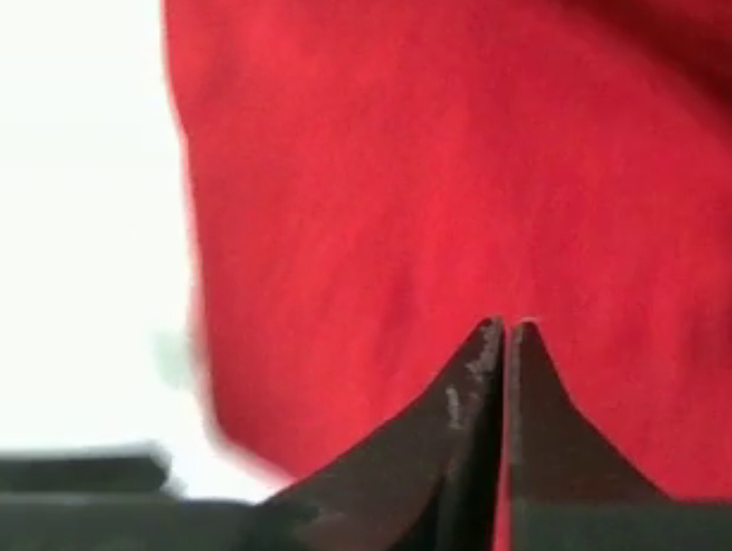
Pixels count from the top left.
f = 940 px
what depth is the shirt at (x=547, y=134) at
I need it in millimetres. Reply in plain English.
The shirt at (x=547, y=134) lies at roughly 229 mm from the camera.
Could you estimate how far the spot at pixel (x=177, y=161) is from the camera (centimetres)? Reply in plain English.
The estimated depth of the spot at pixel (x=177, y=161) from the camera is 35.1 cm.
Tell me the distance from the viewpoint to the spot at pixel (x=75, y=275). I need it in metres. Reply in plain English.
The estimated depth of the spot at pixel (x=75, y=275) from the camera is 0.429 m.
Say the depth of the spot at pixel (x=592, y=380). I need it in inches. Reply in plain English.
The estimated depth of the spot at pixel (x=592, y=380) from the camera is 9.6 in.
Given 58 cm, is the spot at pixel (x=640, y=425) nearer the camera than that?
yes
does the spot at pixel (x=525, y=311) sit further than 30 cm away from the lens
no
